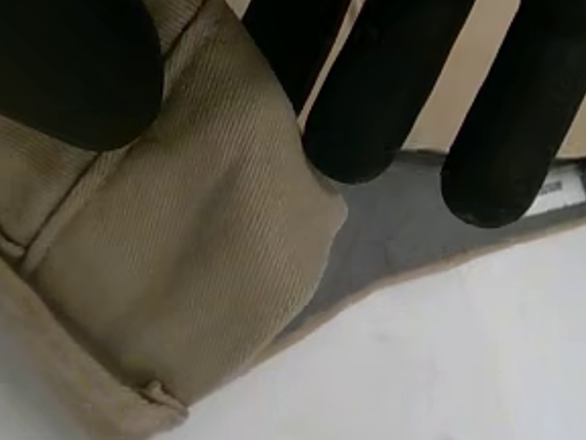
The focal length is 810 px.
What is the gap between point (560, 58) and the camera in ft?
0.41

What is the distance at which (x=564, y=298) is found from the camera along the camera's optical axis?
0.34m

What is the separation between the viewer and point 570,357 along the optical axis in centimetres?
32.8

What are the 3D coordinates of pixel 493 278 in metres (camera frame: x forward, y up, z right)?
(0.306, -0.022, 0.075)

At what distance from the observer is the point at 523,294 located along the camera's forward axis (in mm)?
316

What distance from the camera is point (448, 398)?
0.903ft

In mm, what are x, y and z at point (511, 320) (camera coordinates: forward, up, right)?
(308, -38, 82)

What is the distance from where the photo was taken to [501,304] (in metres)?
0.31

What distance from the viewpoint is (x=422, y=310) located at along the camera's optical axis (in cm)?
27.6

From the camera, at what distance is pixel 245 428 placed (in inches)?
8.62

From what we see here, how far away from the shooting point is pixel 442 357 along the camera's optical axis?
27.8cm
